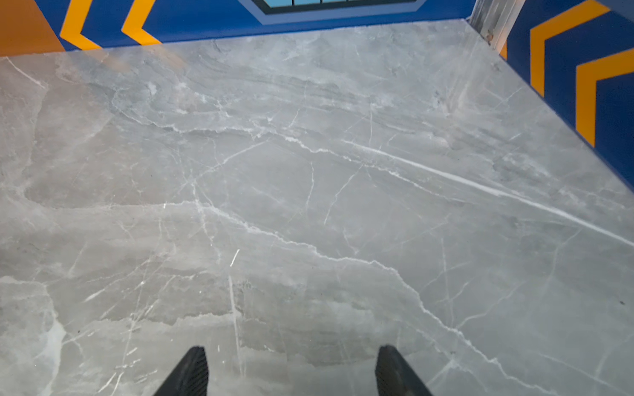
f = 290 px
The point at (x=82, y=101) — depth? Round it.
Answer:
The distance between the lens and the point at (x=82, y=101) is 28 cm.
The point at (x=214, y=295) — depth? Round it.
Answer:
The distance between the lens and the point at (x=214, y=295) is 17 cm.
The point at (x=480, y=350) — depth? Round it.
Answer:
The distance between the lens and the point at (x=480, y=350) is 15 cm.
